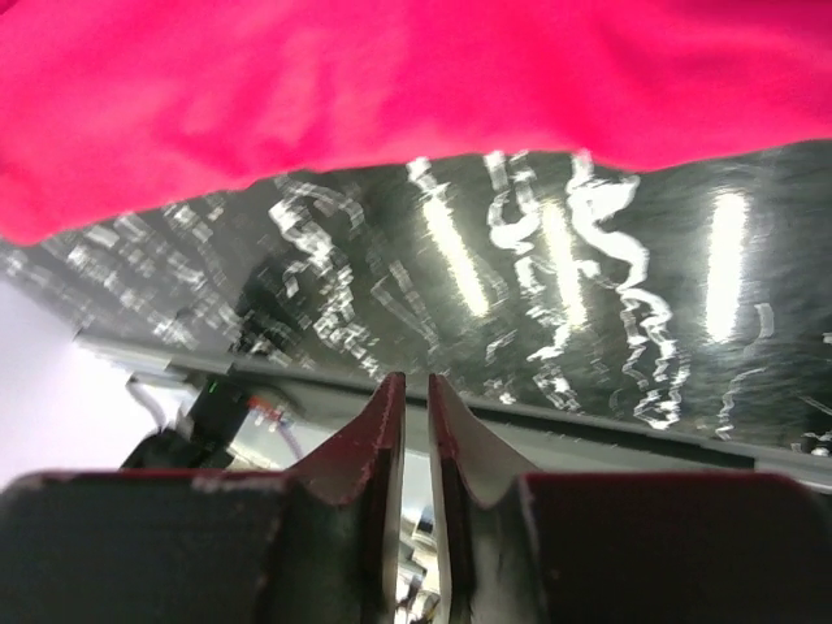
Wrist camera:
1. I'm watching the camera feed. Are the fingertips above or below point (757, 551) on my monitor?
above
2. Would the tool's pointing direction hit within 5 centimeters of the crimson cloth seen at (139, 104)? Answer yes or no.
no
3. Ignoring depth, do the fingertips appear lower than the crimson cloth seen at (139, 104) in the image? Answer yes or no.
yes
